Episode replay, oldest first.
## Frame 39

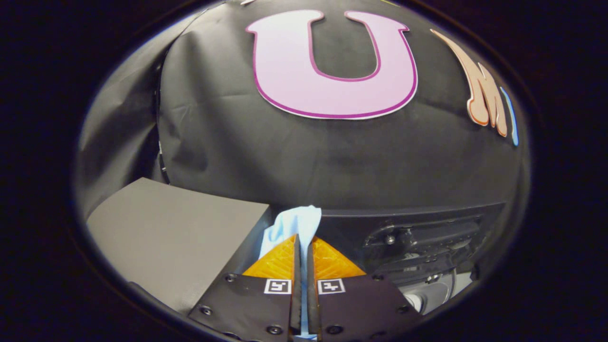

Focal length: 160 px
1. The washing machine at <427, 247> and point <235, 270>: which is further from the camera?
The washing machine at <427, 247>.
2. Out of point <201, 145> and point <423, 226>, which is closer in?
Point <423, 226>.
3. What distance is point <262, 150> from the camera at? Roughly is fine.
10 inches.
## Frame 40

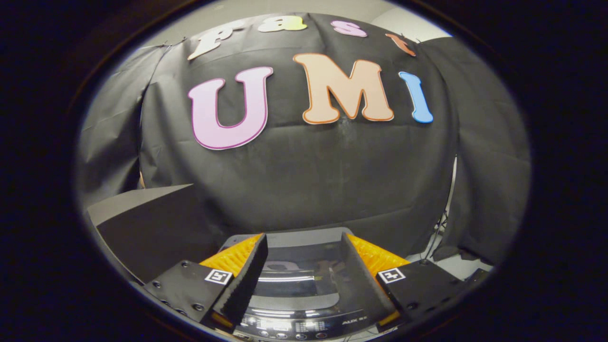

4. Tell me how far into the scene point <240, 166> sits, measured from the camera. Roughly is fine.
17 inches.
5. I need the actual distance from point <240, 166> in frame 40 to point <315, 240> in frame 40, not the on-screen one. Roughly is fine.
13 inches.
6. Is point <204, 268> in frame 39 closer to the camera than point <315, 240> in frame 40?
Yes.
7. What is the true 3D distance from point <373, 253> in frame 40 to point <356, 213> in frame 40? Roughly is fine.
18 inches.
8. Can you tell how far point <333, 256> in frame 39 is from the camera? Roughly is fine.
4 inches.
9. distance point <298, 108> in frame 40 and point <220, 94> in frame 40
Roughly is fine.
11 inches.
